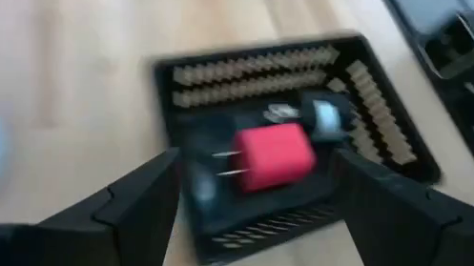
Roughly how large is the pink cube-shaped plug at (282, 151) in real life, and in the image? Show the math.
Real span ≈ 5.0 cm
Opposite edges: (235, 163), (311, 145)
Span in pixels = sqrt((311 - 235)^2 + (163 - 145)^2) = 78 px
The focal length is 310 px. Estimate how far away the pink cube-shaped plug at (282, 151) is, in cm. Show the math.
Depth = focal length * real span / span in pixels = 310 * 5.0 / 78 = 19.9 cm
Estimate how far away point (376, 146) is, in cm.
21.6
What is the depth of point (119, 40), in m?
0.24
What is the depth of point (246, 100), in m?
0.23
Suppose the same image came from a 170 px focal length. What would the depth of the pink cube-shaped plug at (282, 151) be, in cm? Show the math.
Depth = focal length * real span / span in pixels = 170 * 5.0 / 78 = 10.9 cm
